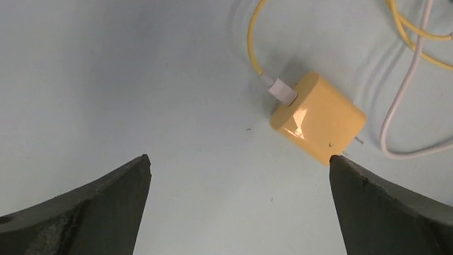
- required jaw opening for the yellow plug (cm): 4
